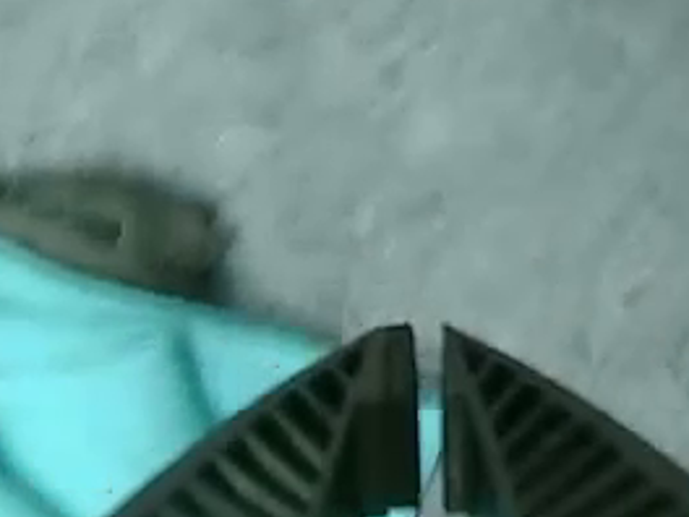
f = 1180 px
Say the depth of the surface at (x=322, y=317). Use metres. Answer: 0.284 metres
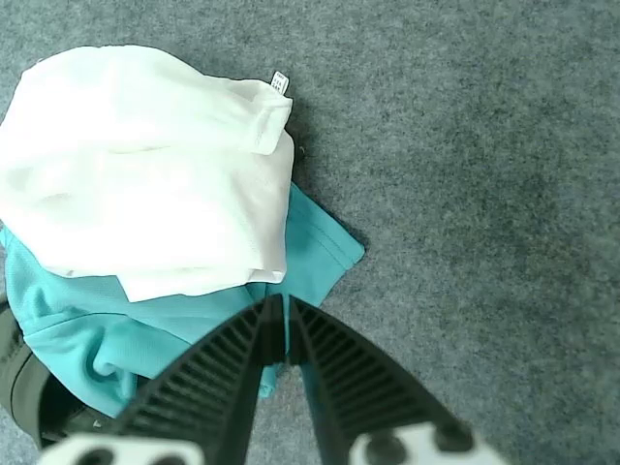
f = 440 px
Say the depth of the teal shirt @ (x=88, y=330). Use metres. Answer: 0.230 metres
